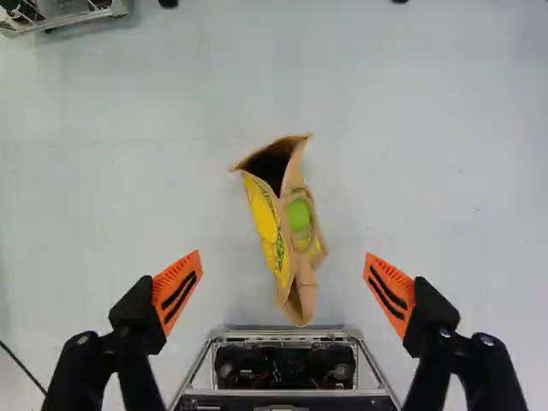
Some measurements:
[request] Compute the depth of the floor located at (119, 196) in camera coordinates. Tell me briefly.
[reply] Close to 0.794 metres.
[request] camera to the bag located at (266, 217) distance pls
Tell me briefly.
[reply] The depth is 0.624 metres.
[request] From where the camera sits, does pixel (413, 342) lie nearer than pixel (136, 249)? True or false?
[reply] True
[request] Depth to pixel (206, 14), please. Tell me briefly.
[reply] Estimated at 0.753 metres.
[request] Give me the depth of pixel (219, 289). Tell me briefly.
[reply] Pixel (219, 289) sits about 0.806 metres away.
